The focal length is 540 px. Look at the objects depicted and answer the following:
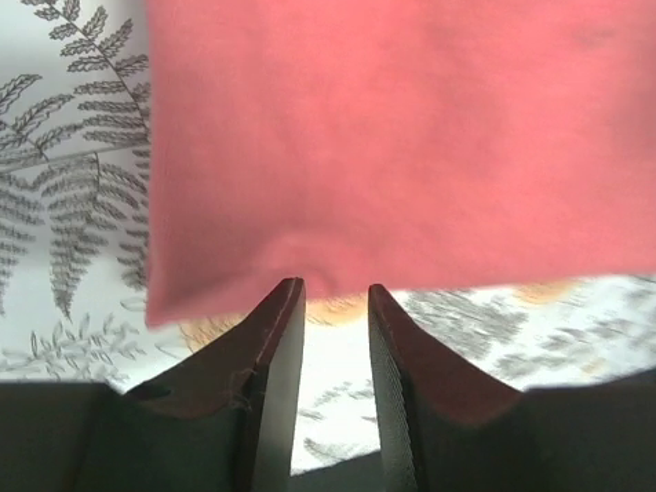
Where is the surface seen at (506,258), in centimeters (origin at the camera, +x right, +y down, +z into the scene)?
(7.0, 0.5, 21.0)

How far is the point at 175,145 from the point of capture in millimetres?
140

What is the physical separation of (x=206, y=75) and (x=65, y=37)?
0.104 ft

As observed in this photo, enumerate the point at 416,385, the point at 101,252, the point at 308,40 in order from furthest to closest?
the point at 101,252, the point at 308,40, the point at 416,385

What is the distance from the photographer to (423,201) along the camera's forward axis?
0.585ft

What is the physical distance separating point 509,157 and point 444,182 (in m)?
0.02

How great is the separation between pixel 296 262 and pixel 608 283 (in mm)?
179

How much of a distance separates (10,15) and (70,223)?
2.17 inches

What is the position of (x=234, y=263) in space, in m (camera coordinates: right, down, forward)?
(-0.028, 0.005, 0.165)

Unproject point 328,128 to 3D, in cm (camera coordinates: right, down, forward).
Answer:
(0.0, -3.3, 15.1)

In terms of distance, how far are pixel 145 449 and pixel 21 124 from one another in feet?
0.38

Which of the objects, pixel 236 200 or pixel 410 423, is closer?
pixel 410 423

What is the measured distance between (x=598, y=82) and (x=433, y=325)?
0.12m

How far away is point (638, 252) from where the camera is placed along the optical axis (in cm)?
23.6

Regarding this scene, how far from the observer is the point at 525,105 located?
169 millimetres

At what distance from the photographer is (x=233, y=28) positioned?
12.5 centimetres

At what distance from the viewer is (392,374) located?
8.8 cm

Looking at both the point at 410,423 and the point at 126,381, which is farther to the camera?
the point at 126,381

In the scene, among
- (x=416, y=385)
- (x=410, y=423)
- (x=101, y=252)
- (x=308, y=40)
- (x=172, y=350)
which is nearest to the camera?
(x=410, y=423)

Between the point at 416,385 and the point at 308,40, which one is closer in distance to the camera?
the point at 416,385

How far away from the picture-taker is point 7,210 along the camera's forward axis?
5.49 inches

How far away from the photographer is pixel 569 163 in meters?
0.19

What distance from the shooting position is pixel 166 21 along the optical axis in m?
0.12
